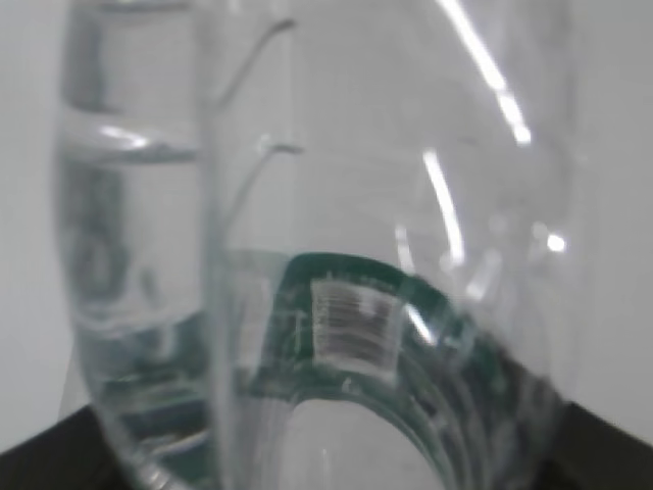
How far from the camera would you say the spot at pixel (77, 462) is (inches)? Somewhere near 2.5 inches.
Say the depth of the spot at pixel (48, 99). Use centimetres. That's 40.3 centimetres.
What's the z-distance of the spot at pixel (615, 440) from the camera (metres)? I'd say 0.069 metres.
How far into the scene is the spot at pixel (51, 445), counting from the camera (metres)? 0.068 metres.
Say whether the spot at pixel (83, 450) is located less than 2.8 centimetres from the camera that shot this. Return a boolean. False
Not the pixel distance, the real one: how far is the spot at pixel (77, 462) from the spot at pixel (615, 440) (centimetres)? I get 7.1 centimetres.
